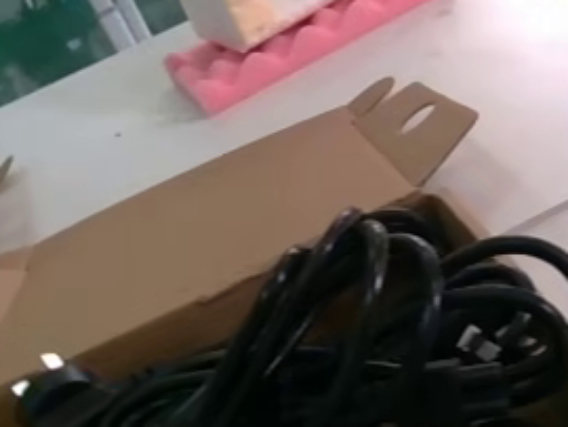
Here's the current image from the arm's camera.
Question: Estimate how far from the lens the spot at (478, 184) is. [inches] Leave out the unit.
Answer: 17.0

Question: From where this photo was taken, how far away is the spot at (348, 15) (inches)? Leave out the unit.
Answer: 25.9

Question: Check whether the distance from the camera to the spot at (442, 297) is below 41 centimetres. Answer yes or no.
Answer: Yes.

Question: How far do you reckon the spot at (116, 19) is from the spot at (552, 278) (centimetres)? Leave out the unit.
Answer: 192.0

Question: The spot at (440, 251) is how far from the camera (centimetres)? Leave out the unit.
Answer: 35.6

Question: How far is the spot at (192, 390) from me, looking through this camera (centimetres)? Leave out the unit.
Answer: 32.2

